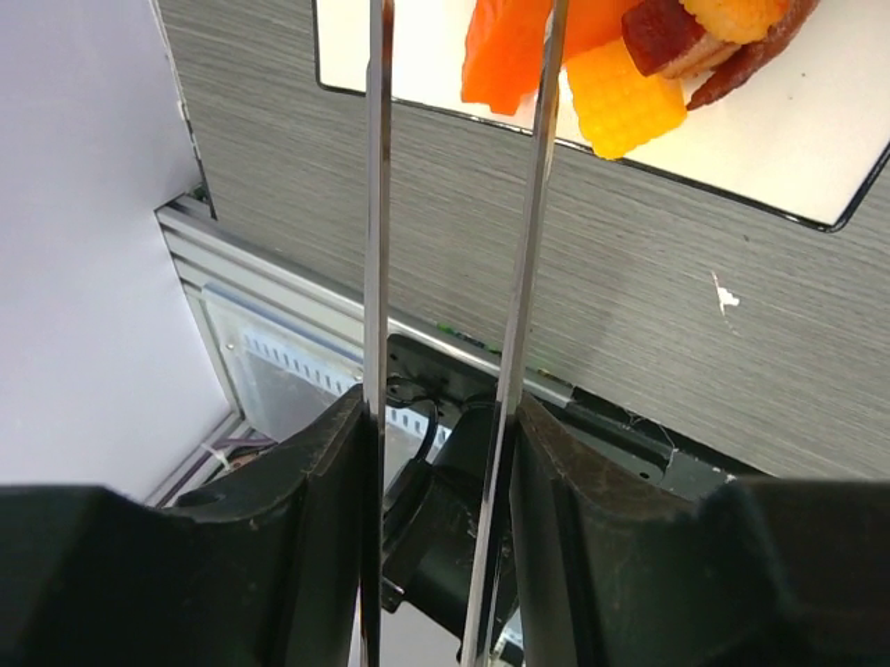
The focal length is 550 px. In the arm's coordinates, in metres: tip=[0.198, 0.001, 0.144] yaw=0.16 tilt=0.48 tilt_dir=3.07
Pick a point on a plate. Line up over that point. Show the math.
Plate: pixel (793, 145)
Where the gripper would land: (581, 180)
Error right in the image ≈ 0.069 m
Error up in the image ≈ 0.042 m
Image right, in the arm's axes = (cos(yaw), sin(yaw)) = (cos(0.16), sin(0.16)) = (0.987, 0.159)
Image up, in the arm's axes = (-sin(yaw), cos(yaw)) = (-0.159, 0.987)
Move = error right × image right + error up × image up = 0.069 × (0.987, 0.159) + 0.042 × (-0.159, 0.987) = (0.061, 0.052) m
Goal = tip + move = (0.198, 0.001) + (0.061, 0.052) = (0.259, 0.053) m
Distance to move = √(0.061² + 0.052²) = 0.080 m
Lined up to begin with (within 0.02 m)? 0.080 ≥ 0.02, so no
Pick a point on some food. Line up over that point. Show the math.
Food: pixel (632, 54)
Where the gripper would land: (581, 180)
Error right in the image ≈ 0.017 m
Error up in the image ≈ 0.066 m
Image right, in the arm's axes = (cos(yaw), sin(yaw)) = (cos(0.16), sin(0.16)) = (0.987, 0.159)
Image up, in the arm's axes = (-sin(yaw), cos(yaw)) = (-0.159, 0.987)
Move = error right × image right + error up × image up = 0.017 × (0.987, 0.159) + 0.066 × (-0.159, 0.987) = (0.006, 0.068) m
Goal = tip + move = (0.198, 0.001) + (0.006, 0.068) = (0.204, 0.069) m
Distance to move = √(0.006² + 0.068²) = 0.068 m
Lined up to begin with (within 0.02 m)? 0.068 ≥ 0.02, so no
